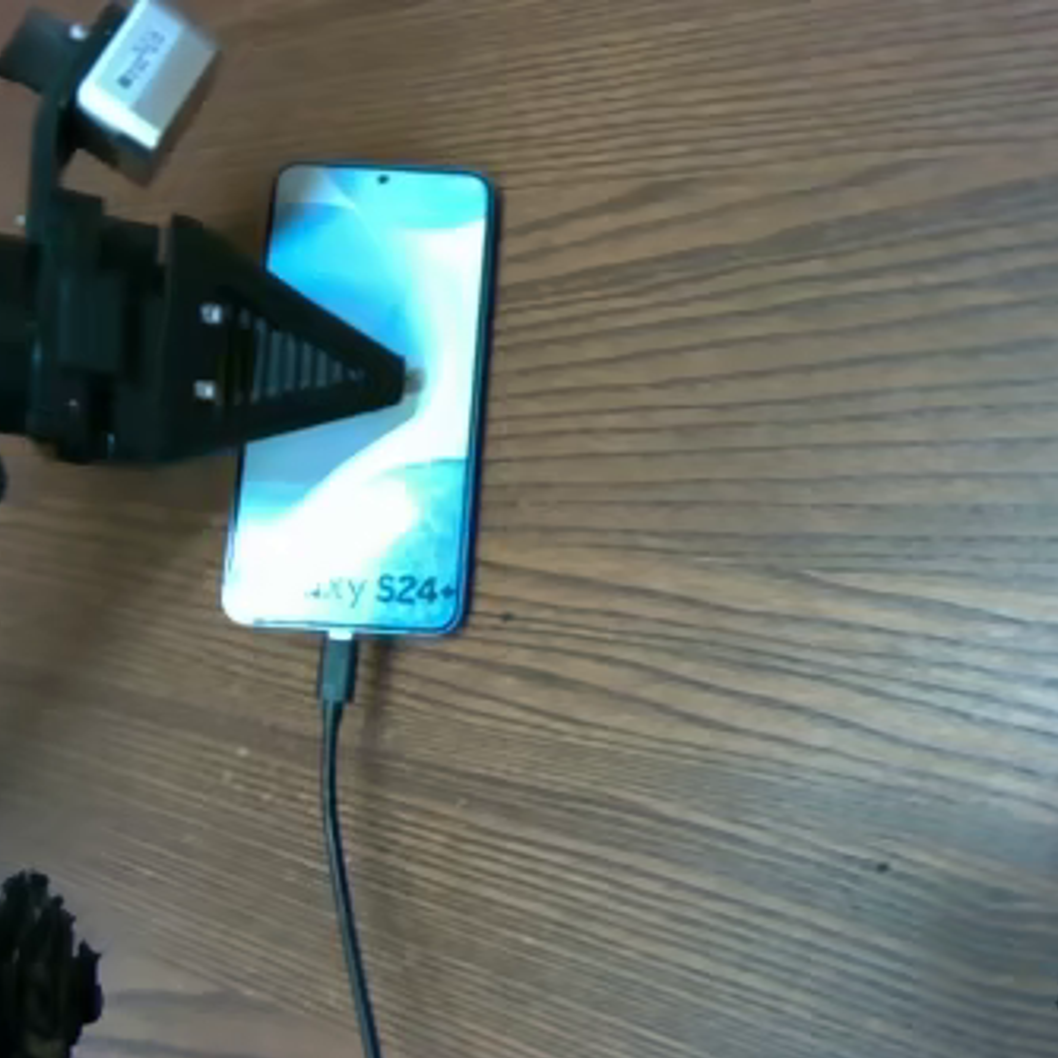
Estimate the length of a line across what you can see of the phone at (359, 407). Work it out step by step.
Actual size ≈ 16.0 cm
Opposite edges: (342, 632), (379, 168)
Size in pixels = √((379 − 342)² + (632 − 168)²) = 465 px
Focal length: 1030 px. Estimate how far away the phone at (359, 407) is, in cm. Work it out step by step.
Distance = focal length × actual size / size in pixels = 1030 × 16.0 / 465 = 35.4 cm
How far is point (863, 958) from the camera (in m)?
0.26
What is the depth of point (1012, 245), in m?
0.27
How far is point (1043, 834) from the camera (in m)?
0.25
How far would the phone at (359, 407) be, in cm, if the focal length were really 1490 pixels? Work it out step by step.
Distance = focal length × actual size / size in pixels = 1490 × 16.0 / 465 = 51.3 cm
